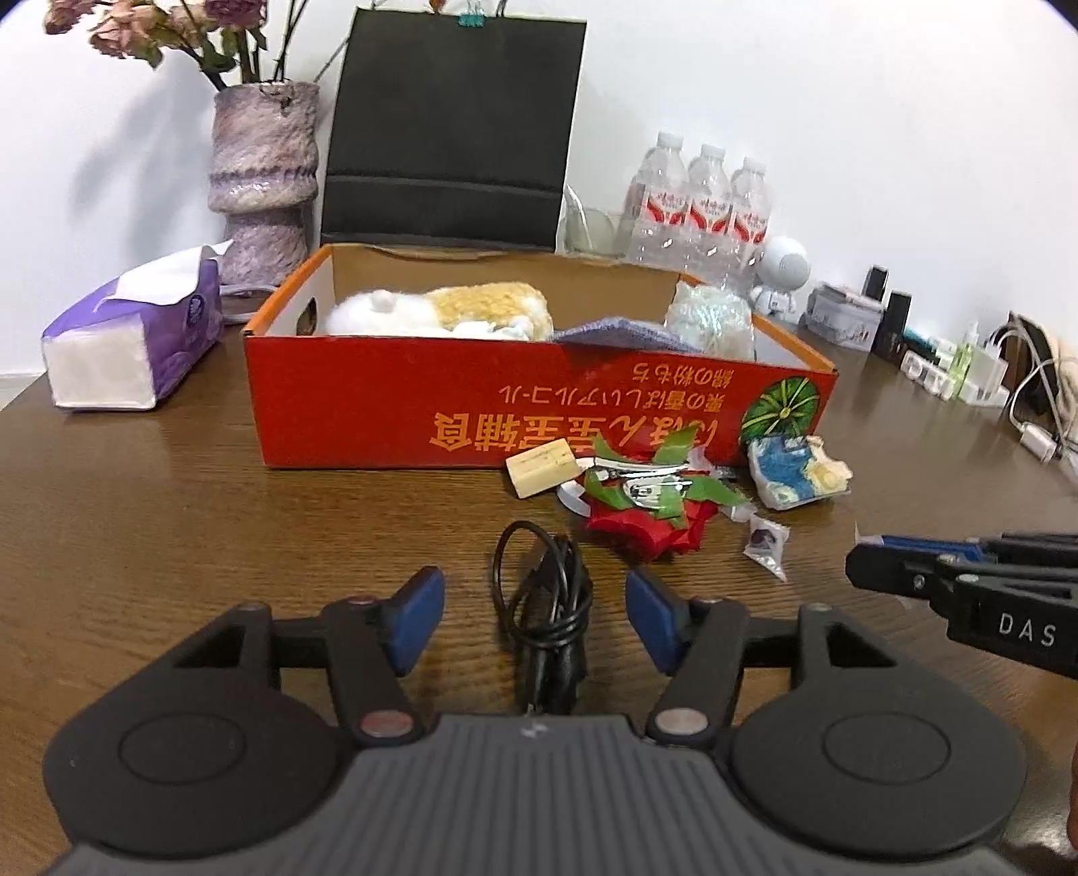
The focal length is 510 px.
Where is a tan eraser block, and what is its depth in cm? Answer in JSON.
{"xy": [537, 470], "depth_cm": 23.7}
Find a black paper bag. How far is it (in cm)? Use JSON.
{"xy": [451, 120], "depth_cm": 43.2}
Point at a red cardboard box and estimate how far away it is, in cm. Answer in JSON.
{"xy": [335, 403], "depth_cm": 21.5}
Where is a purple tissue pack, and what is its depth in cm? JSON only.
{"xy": [125, 345], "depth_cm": 22.8}
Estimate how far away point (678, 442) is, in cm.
22.6
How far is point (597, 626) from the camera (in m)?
0.181
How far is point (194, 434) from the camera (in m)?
0.245
